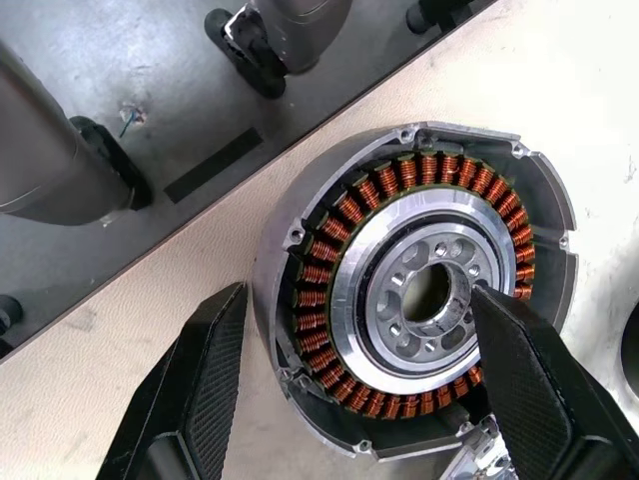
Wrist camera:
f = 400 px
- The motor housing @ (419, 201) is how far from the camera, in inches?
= 3.9
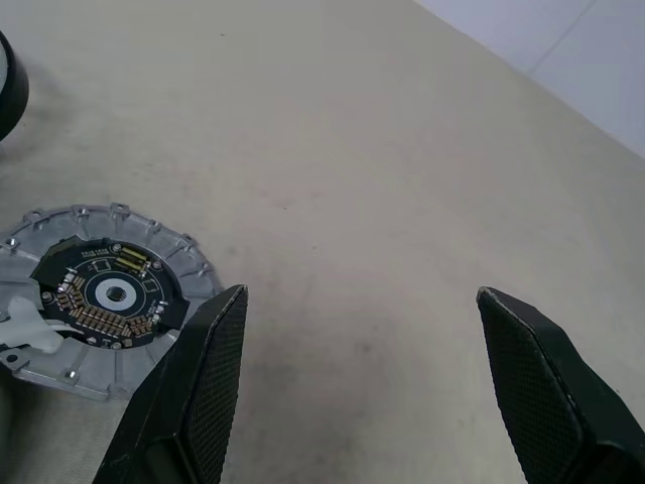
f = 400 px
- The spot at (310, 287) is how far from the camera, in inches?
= 8.1
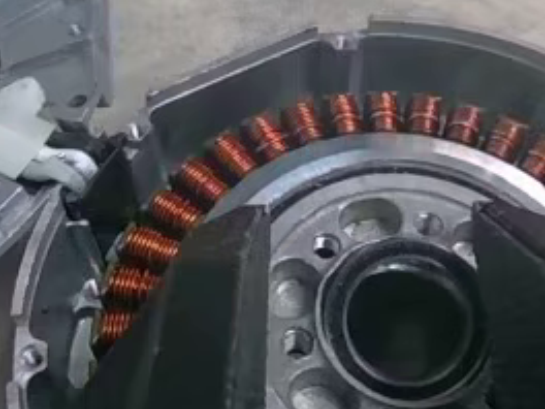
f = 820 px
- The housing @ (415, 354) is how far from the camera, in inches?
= 3.9
